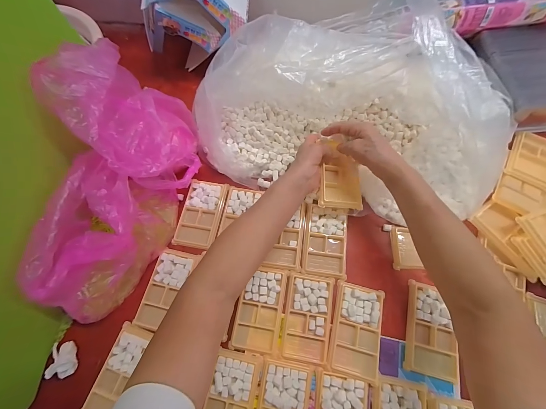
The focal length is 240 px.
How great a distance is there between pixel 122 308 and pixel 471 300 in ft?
1.712

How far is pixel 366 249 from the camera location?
1.479 feet

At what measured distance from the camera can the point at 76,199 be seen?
367 millimetres

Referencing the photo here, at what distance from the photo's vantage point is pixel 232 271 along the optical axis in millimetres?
301

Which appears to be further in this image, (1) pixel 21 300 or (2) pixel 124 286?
(2) pixel 124 286

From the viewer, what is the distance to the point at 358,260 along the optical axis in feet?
1.455

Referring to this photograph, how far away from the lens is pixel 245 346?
40.1 centimetres

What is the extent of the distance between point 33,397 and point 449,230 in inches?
25.61

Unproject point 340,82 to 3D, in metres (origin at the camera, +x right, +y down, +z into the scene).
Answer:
(0.141, -0.255, 0.500)

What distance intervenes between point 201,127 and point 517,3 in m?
0.666

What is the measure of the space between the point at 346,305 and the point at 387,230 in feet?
0.532

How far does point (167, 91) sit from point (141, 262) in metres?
0.437

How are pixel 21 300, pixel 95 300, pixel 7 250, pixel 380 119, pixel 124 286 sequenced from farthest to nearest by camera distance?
pixel 380 119, pixel 124 286, pixel 95 300, pixel 21 300, pixel 7 250

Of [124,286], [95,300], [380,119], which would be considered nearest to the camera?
[95,300]

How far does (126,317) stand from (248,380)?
0.237 meters

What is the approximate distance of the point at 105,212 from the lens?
0.372 metres

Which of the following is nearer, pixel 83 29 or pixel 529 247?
pixel 529 247

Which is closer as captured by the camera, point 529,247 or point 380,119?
point 529,247

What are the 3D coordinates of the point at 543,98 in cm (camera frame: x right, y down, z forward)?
(57.9, -22.8, 51.2)

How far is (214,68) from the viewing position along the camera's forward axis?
412mm

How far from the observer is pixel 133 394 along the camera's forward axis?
196mm

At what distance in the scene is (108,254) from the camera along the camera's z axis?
0.378 m

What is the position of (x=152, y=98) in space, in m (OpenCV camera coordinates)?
(-0.185, -0.163, 0.368)
